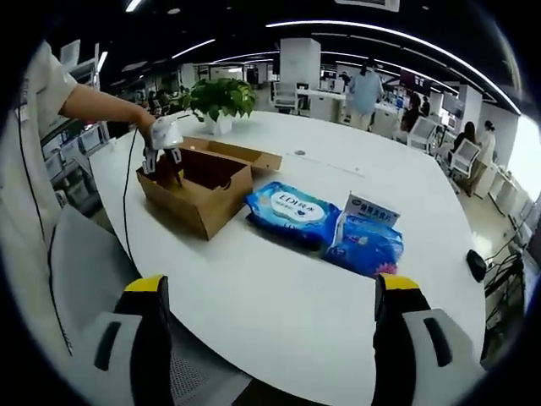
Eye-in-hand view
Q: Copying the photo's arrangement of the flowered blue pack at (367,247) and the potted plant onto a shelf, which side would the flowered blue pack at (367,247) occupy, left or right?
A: Right
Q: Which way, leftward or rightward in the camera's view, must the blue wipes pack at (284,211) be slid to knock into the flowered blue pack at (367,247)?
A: Rightward
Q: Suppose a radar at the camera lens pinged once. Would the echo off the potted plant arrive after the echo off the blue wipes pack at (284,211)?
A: Yes
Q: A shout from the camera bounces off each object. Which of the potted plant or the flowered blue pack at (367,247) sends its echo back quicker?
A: The flowered blue pack
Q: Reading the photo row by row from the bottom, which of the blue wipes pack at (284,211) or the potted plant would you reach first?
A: The blue wipes pack
